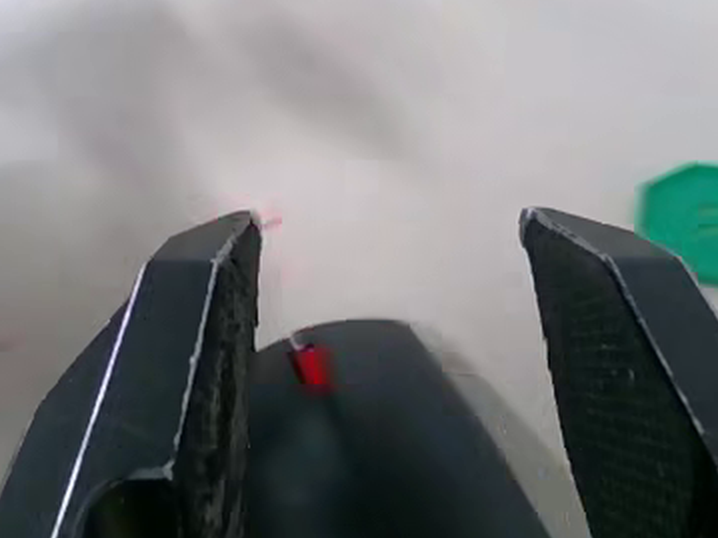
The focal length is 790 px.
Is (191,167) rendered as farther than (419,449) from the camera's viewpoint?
Yes

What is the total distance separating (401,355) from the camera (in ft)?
0.569

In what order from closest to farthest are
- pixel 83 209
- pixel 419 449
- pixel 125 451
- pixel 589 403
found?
pixel 125 451, pixel 589 403, pixel 419 449, pixel 83 209

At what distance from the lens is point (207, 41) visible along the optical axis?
1.015 feet

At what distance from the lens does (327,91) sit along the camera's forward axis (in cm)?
27.5

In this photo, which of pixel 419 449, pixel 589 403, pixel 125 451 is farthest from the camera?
pixel 419 449

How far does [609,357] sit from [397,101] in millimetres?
202

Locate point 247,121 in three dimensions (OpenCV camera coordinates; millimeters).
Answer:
(-40, -52, 272)

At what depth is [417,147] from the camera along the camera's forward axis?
24.9 cm

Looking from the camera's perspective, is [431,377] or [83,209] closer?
[431,377]

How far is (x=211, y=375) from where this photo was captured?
68 mm

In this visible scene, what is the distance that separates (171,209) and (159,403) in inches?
7.65

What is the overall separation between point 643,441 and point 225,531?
37mm

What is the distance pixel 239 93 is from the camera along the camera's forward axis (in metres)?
0.284

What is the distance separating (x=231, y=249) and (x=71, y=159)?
21.6cm

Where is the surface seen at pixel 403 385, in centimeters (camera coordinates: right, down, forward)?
(0.9, 2.4, 16.6)

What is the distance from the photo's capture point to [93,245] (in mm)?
244

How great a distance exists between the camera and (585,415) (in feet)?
0.270

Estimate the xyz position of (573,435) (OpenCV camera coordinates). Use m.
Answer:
(0.023, 0.018, 0.088)

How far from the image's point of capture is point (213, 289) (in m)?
0.071

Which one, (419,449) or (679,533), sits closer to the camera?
(679,533)

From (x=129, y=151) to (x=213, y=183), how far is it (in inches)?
1.59

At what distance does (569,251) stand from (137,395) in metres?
0.047
